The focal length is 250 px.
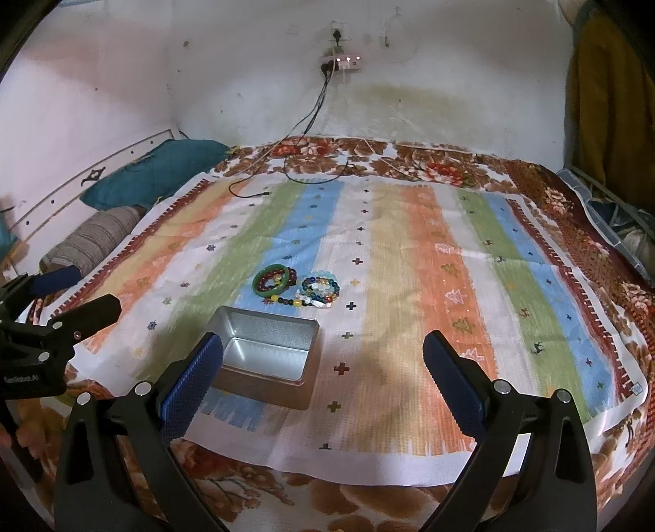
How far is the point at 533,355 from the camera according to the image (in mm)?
283

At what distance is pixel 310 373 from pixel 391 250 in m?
0.324

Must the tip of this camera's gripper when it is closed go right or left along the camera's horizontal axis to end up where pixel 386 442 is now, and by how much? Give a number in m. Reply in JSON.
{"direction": "right", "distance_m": 0.063}

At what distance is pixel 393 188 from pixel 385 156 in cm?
27.0

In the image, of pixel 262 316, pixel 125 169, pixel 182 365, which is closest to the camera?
pixel 182 365

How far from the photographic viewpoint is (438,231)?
0.571m

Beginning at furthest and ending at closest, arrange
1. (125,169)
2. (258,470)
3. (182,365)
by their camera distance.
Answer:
(125,169) > (258,470) > (182,365)

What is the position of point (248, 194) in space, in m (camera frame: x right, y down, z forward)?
(-0.256, -0.239, 0.769)

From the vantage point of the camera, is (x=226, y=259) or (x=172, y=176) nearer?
(x=226, y=259)

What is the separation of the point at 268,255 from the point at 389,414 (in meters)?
0.382

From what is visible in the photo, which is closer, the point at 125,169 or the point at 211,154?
the point at 125,169

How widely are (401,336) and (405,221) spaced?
348 mm

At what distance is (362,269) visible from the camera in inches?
18.39

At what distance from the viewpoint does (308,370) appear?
0.263 metres

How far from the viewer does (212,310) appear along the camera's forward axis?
1.286ft

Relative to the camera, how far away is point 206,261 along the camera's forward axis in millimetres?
499

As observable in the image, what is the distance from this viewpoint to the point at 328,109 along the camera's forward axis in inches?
37.96

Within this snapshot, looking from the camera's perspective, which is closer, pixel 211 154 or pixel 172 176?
pixel 172 176

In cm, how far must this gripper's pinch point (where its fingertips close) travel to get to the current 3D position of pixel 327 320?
25.6

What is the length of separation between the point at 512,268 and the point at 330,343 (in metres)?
0.438

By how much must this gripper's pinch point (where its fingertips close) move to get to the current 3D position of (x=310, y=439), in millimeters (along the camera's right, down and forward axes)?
(-19, 149, 96)

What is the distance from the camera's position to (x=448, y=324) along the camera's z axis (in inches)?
14.18

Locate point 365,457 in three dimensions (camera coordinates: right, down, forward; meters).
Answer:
(0.040, 0.198, 0.205)

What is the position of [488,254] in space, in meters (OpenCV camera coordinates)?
(0.373, -0.030, 0.496)

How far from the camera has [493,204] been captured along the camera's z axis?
694mm

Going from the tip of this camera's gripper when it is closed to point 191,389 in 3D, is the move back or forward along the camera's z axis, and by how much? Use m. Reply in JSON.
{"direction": "back", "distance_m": 0.054}

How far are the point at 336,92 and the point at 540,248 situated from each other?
3.228 feet
